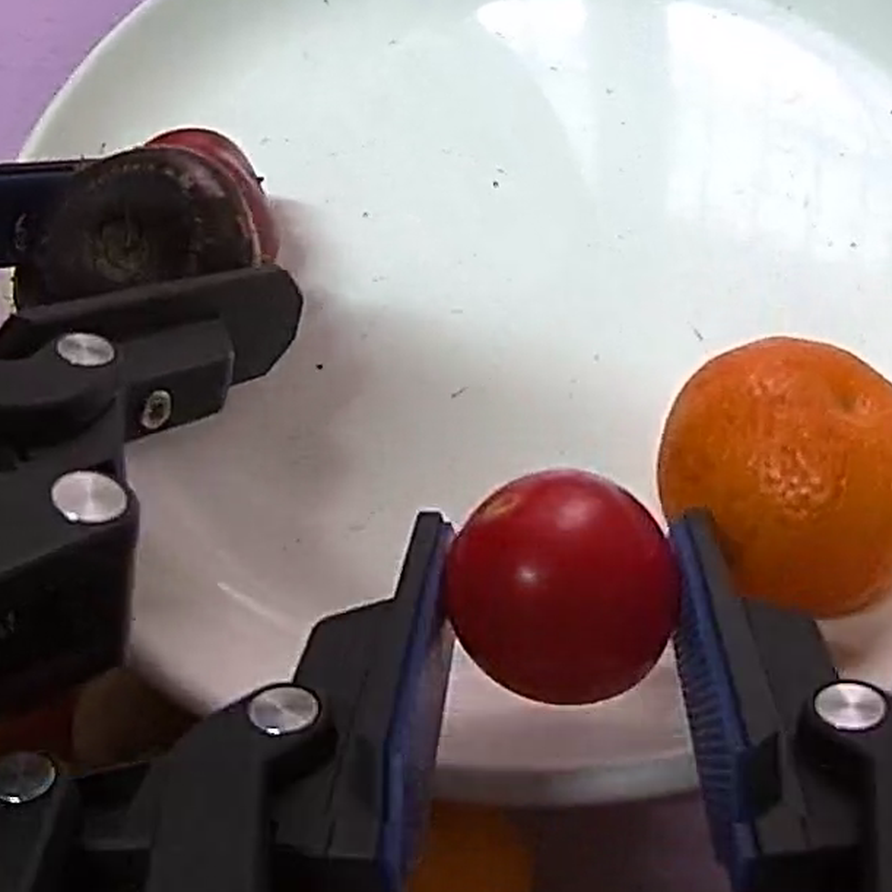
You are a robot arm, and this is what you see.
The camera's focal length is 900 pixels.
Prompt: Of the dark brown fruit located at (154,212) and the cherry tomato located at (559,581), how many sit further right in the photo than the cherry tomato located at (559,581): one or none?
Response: None.

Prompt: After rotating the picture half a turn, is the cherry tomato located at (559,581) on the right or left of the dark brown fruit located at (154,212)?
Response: Left.

